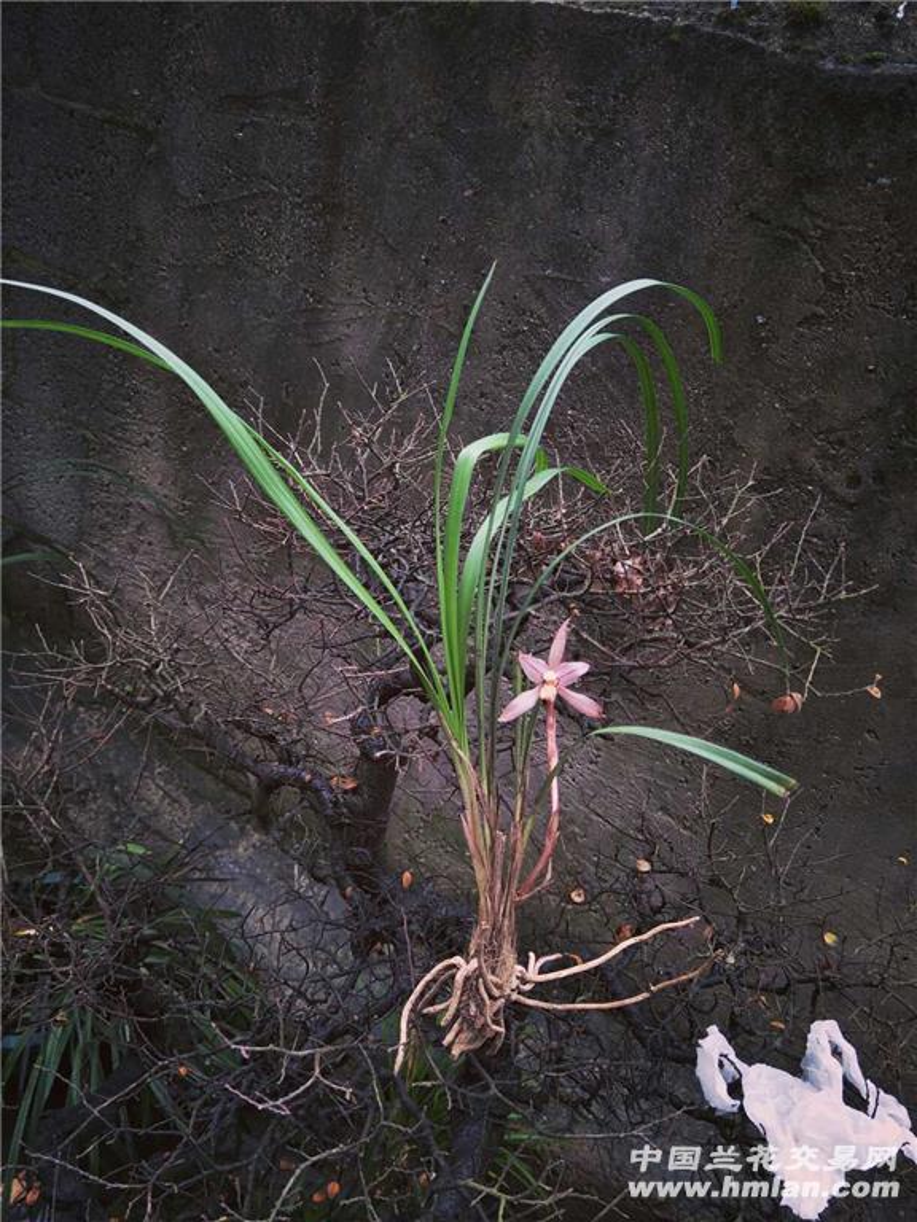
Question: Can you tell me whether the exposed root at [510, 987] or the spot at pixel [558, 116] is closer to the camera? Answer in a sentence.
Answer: The exposed root at [510, 987] is in front.

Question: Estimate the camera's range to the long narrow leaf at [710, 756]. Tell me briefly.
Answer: Roughly 69.1cm from the viewpoint.

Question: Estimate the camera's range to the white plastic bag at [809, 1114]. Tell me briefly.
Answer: Depth: 83.1cm.

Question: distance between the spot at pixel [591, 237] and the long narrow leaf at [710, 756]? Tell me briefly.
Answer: Roughly 46.0cm.

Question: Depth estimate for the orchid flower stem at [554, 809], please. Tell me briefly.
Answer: Approximately 78.4cm.

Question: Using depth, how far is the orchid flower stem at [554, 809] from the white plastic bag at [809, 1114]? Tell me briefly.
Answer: 21.5cm or so.

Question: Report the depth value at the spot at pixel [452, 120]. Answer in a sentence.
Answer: It's about 106.8cm away.

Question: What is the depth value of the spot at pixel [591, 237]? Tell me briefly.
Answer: Around 103.8cm.

